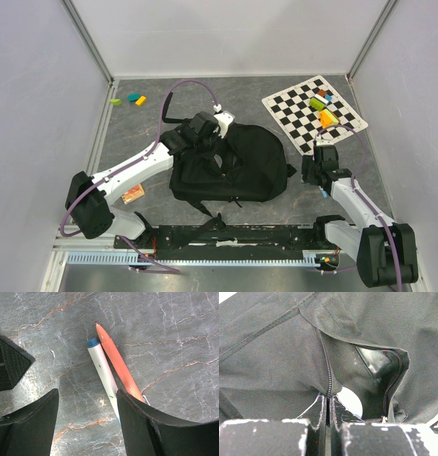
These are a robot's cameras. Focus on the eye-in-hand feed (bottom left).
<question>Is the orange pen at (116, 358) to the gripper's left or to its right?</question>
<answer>right</answer>
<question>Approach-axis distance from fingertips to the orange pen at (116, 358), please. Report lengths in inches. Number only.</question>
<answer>0.9</answer>
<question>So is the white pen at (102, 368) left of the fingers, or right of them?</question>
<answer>right</answer>
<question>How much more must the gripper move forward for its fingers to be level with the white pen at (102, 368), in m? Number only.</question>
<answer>0.018</answer>
